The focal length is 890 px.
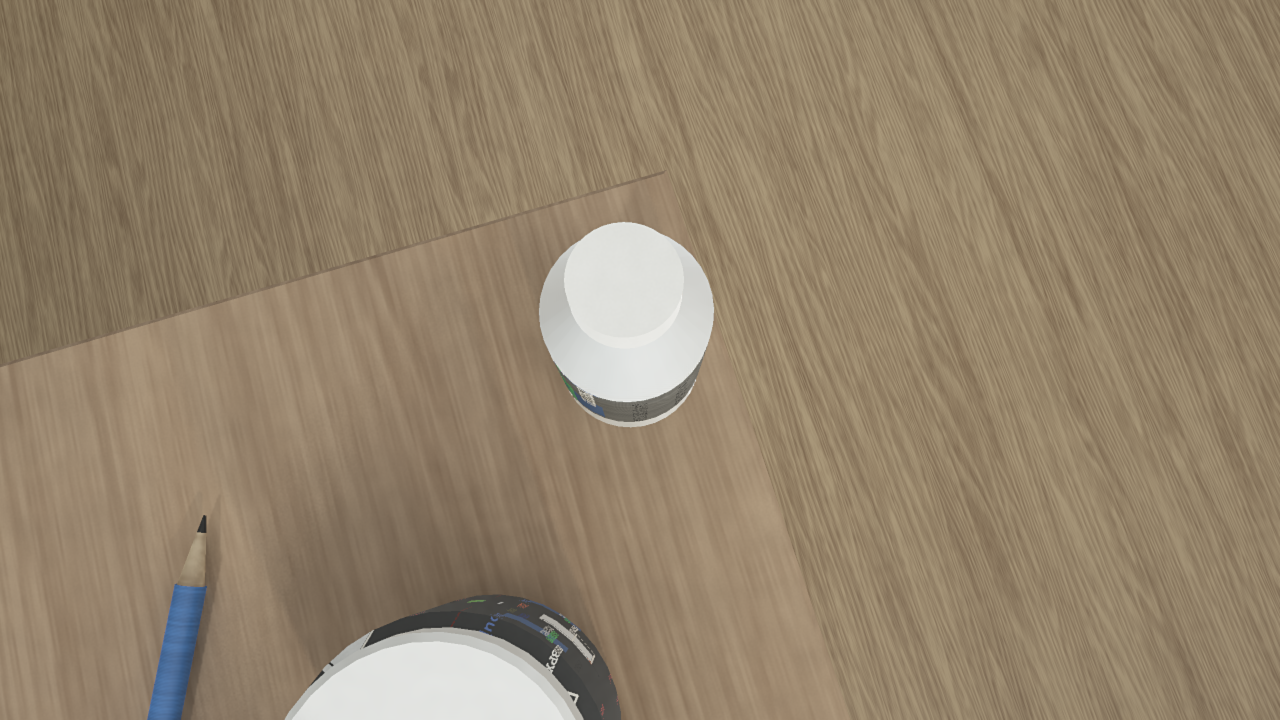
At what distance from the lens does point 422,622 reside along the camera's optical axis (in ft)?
0.754

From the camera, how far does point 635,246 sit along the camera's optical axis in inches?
8.86

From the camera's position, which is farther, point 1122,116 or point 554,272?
point 1122,116

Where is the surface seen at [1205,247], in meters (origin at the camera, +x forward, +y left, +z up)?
(1.189, -0.752, 0.150)

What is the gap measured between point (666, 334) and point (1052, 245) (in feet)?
3.633

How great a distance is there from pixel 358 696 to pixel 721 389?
0.529 ft

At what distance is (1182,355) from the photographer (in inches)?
45.69

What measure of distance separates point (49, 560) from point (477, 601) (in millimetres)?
161

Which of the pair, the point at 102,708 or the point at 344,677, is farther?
the point at 102,708

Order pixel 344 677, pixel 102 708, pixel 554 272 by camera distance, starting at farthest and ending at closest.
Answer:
pixel 102 708 > pixel 554 272 > pixel 344 677

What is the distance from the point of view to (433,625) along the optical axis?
0.229m

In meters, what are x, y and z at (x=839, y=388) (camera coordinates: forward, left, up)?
(1.154, -0.258, -0.037)

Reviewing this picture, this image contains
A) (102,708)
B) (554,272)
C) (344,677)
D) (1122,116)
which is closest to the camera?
(344,677)

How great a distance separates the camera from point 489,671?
21.0 centimetres

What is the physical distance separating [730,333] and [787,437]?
153 millimetres

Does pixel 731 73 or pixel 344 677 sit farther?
pixel 731 73

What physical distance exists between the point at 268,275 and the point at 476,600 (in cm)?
103.3

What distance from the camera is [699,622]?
0.304 m

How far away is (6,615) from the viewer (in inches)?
12.04

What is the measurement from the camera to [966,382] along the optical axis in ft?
3.789

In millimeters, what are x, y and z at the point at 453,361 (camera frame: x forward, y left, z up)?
(323, 67, -1)

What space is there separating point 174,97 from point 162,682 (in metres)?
1.163

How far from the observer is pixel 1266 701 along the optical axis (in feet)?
3.534
